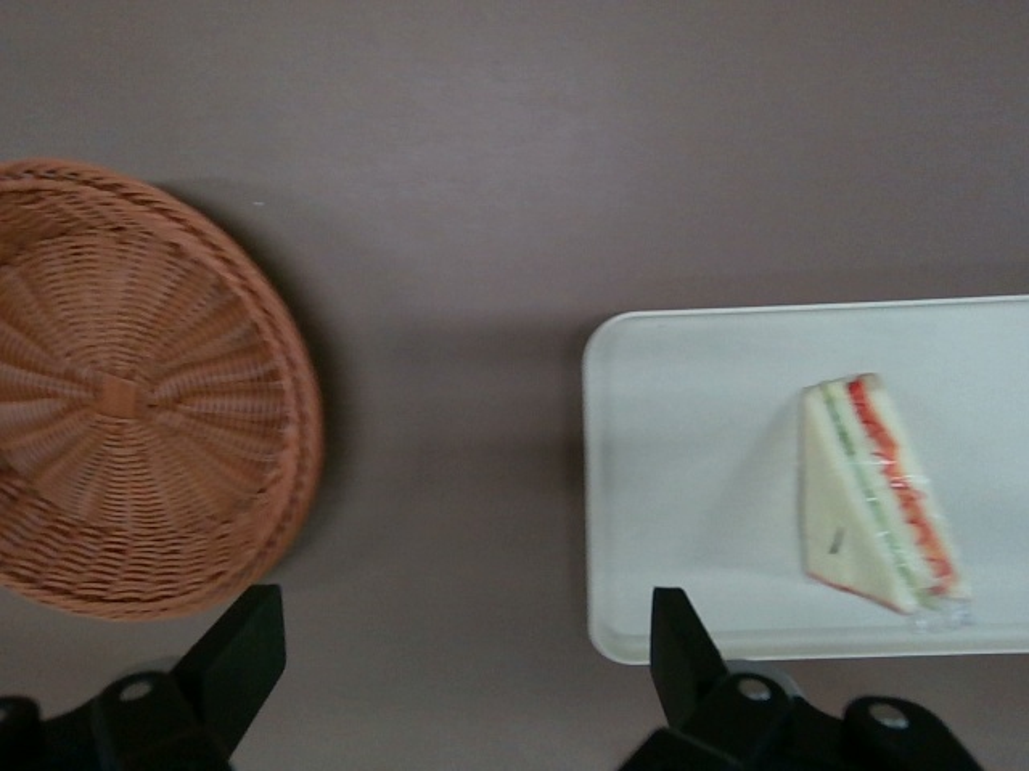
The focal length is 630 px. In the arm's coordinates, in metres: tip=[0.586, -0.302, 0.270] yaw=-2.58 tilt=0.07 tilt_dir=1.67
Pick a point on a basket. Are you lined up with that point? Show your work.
Basket: at (131, 387)
Spot straight below the gripper: (511, 381)
Error right in the image ≈ -0.255 m
Error up in the image ≈ 0.000 m
Image right, in the arm's axes = (cos(yaw), sin(yaw)) = (cos(-2.58), sin(-2.58)) = (-0.846, -0.533)
Image up, in the arm's axes = (-sin(yaw), cos(yaw)) = (0.533, -0.846)
Move = error right · image right + error up · image up = -0.255 · (-0.846, -0.533) + 0.000 · (0.533, -0.846) = (0.216, 0.136) m
Goal = tip + move = (0.586, -0.302) + (0.216, 0.136) = (0.802, -0.166) m
Length of the move = √(0.216² + 0.136²) = 0.255 m
Lined up (within 0.02 m)? 0.255 ≥ 0.02, so no
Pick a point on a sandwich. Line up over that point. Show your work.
Sandwich: at (883, 518)
Spot straight below the gripper: (511, 381)
Error right in the image ≈ 0.219 m
Error up in the image ≈ -0.068 m
Image right, in the arm's axes = (cos(yaw), sin(yaw)) = (cos(-2.58), sin(-2.58)) = (-0.846, -0.533)
Image up, in the arm's axes = (-sin(yaw), cos(yaw)) = (0.533, -0.846)
Move = error right · image right + error up · image up = 0.219 · (-0.846, -0.533) + (-0.068) · (0.533, -0.846) = (-0.222, -0.059) m
Goal = tip + move = (0.586, -0.302) + (-0.222, -0.059) = (0.364, -0.361) m
Length of the move = √((-0.222)² + (-0.059)²) = 0.230 m
Lined up before moving (within 0.02 m)? 0.230 ≥ 0.02, so no
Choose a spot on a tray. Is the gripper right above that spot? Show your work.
Tray: at (676, 484)
Spot straight below the gripper: (511, 381)
Error right in the image ≈ 0.115 m
Error up in the image ≈ -0.075 m
Image right, in the arm's axes = (cos(yaw), sin(yaw)) = (cos(-2.58), sin(-2.58)) = (-0.846, -0.533)
Image up, in the arm's axes = (-sin(yaw), cos(yaw)) = (0.533, -0.846)
Move = error right · image right + error up · image up = 0.115 · (-0.846, -0.533) + (-0.075) · (0.533, -0.846) = (-0.137, 0.002) m
Goal = tip + move = (0.586, -0.302) + (-0.137, 0.002) = (0.449, -0.300) m
Length of the move = √((-0.137)² + 0.002²) = 0.137 m
Lined up (within 0.02 m)? 0.137 ≥ 0.02, so no
